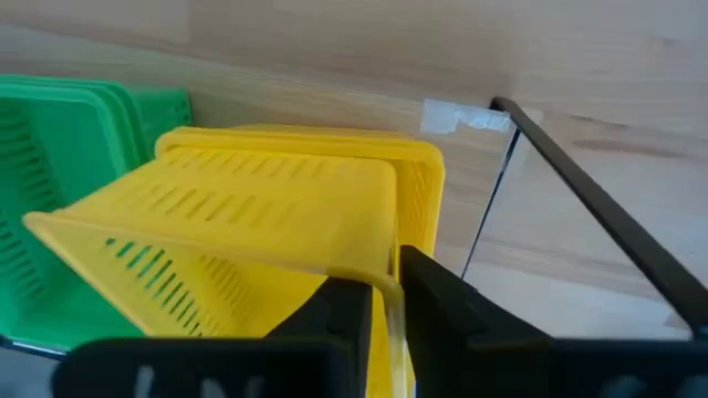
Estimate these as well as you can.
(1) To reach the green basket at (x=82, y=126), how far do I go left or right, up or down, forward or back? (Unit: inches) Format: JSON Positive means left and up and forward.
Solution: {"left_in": 7.0, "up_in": 0.8, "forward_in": 4.8}
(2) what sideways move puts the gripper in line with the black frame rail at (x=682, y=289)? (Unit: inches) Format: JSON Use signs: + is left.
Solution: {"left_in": -2.1}
